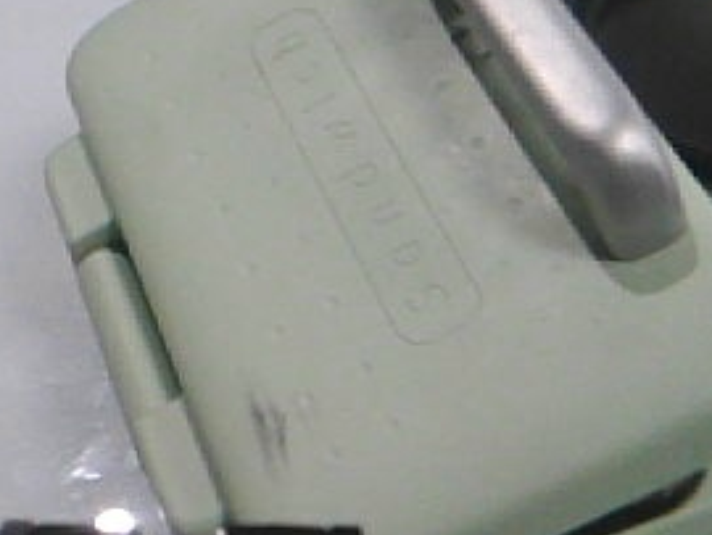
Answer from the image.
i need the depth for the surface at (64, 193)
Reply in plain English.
The surface at (64, 193) lies at roughly 46.5 cm from the camera.

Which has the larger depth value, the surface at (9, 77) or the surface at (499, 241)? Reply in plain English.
Between the surface at (9, 77) and the surface at (499, 241), the one lying at greater depth is the surface at (9, 77).

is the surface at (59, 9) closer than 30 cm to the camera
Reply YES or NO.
NO

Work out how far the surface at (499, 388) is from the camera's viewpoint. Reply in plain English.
Relative to the camera, the surface at (499, 388) sits at a depth of 36.7 cm.

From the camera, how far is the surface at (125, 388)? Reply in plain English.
The camera sees the surface at (125, 388) at a depth of 42.1 cm.

